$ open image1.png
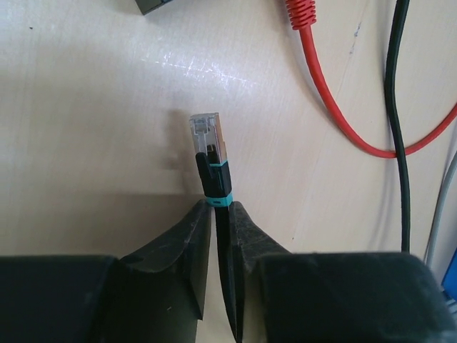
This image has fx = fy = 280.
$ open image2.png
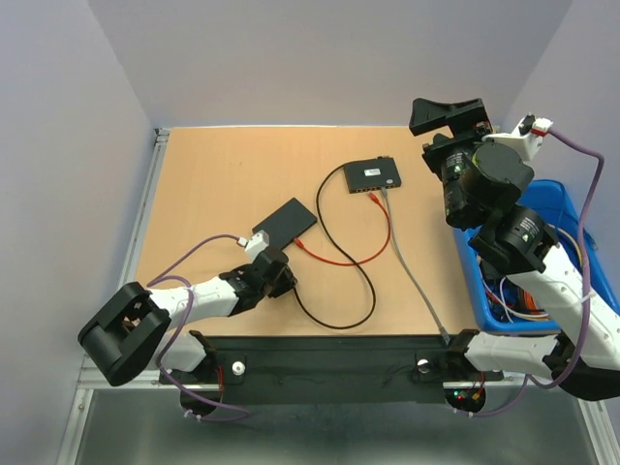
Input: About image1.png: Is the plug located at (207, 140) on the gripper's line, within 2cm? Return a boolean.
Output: false
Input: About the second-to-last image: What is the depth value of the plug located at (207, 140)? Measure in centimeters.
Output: 11.8cm
